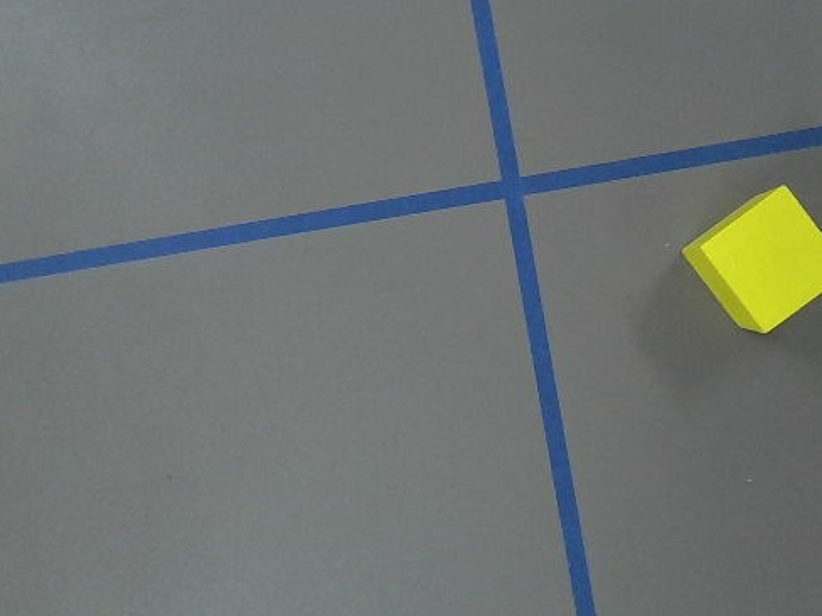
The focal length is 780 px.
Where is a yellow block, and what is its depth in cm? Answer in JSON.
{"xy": [767, 260], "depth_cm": 37.2}
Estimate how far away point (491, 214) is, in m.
0.423
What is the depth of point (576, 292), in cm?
42.1
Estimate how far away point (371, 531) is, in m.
0.419
